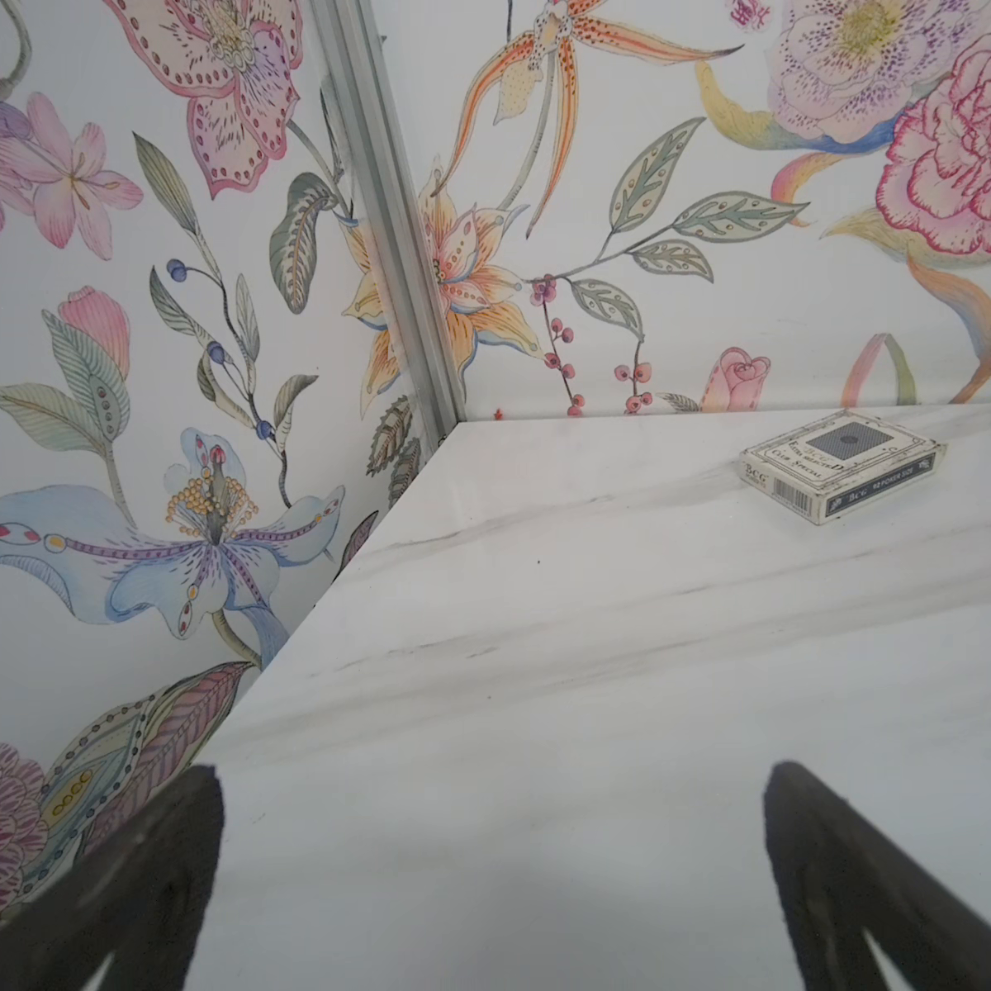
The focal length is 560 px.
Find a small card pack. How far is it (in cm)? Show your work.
Position in the image: (844, 464)
Opposite edges: (765, 494), (916, 434)
Span in the image = √((916 - 765)² + (494 - 434)²) = 162 px
True span ≈ 9.6 cm
Distance = focal length · true span / span in the image = 560 · 9.6 / 162 = 33.2 cm
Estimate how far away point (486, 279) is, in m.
0.51
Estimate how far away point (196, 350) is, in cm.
34.8
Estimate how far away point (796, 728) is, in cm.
22.0
